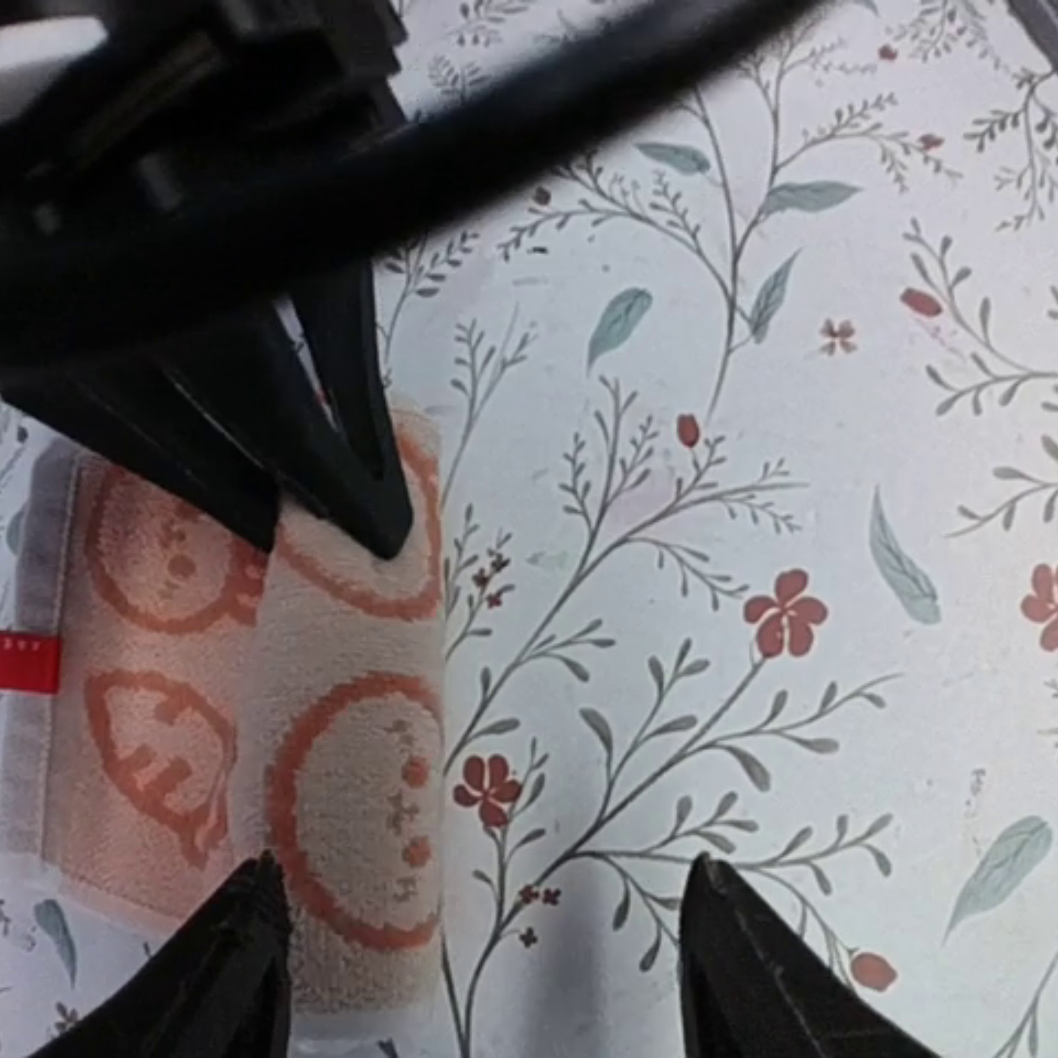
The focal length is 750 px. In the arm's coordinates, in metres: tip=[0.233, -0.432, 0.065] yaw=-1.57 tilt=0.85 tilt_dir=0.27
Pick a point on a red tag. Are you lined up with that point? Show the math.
Red tag: pixel (31, 660)
Spot straight below the gripper: (566, 860)
Offset right in the image ~ -0.130 m
Offset up in the image ~ 0.040 m
Image right, in the arm's axes = (cos(yaw), sin(yaw)) = (cos(-1.57), sin(-1.57)) = (0.001, -1.000)
Image up, in the arm's axes = (-sin(yaw), cos(yaw)) = (1.000, 0.001)
Move = offset right * image right + offset up * image up = -0.130 * (0.001, -1.000) + 0.040 * (1.000, 0.001) = (0.040, 0.130) m
Goal = tip + move = (0.233, -0.432) + (0.040, 0.130) = (0.273, -0.302) m
Distance to move = sqrt(0.040**2 + 0.130**2) = 0.136 m
Lined up (within 0.02 m)? 0.136 >= 0.02, so no
